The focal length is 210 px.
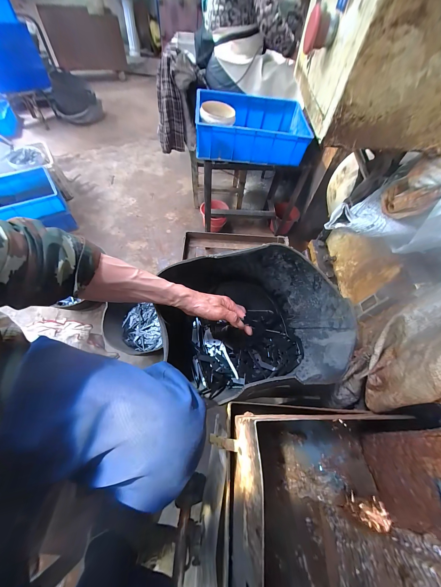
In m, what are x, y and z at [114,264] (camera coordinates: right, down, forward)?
(-0.174, -0.048, 0.345)

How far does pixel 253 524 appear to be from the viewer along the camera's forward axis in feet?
0.809

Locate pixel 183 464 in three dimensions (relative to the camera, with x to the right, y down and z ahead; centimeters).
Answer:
(-4.0, 18.4, 22.4)

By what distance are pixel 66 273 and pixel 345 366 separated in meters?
0.550

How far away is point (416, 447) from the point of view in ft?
0.965

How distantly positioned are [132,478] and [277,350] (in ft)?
1.359

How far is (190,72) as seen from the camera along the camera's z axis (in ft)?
3.678

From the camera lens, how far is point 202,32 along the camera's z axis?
3.352ft

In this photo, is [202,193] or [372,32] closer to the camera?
[372,32]

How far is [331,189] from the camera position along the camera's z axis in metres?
0.657

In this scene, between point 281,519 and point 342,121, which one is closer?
point 342,121

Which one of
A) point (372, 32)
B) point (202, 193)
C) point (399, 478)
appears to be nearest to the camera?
point (372, 32)

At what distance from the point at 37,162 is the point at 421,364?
2.506m

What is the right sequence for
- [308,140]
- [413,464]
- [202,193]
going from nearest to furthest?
[413,464]
[308,140]
[202,193]

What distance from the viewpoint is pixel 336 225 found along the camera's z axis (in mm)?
393

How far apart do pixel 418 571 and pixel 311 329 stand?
383 millimetres

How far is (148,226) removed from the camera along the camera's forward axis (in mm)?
1729

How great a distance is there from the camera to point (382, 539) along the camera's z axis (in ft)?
0.884

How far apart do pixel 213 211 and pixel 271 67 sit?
76.2 centimetres

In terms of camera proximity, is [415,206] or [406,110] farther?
[415,206]

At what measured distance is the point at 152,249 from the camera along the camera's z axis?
1635 millimetres

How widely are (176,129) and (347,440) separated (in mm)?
1688

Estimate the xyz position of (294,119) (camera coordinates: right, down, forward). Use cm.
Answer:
(37.2, -88.2, 105.7)
